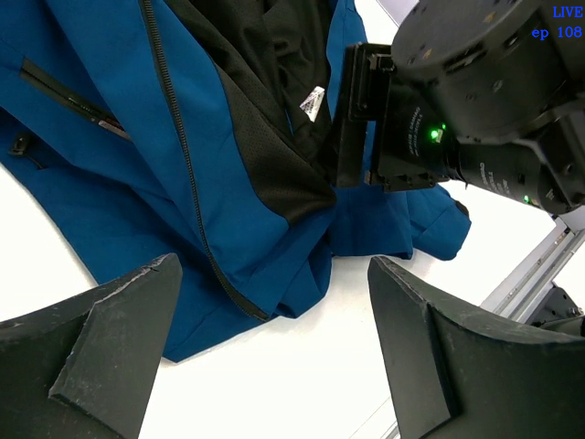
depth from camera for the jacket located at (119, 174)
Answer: 28.5 centimeters.
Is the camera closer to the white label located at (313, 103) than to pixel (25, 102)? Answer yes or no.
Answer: No.
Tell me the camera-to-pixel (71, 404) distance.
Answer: 7.7 centimeters.
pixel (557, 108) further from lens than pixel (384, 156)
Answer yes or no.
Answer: No.
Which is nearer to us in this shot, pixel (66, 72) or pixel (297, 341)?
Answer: Pixel (66, 72).
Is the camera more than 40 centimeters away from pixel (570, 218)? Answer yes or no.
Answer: Yes.
